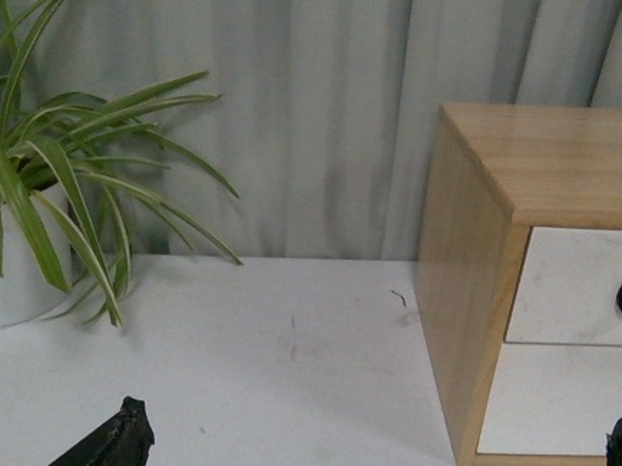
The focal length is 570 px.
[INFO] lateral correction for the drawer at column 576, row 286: Right
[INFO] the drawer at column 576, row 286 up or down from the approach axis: Down
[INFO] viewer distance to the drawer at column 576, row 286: 34.0 cm
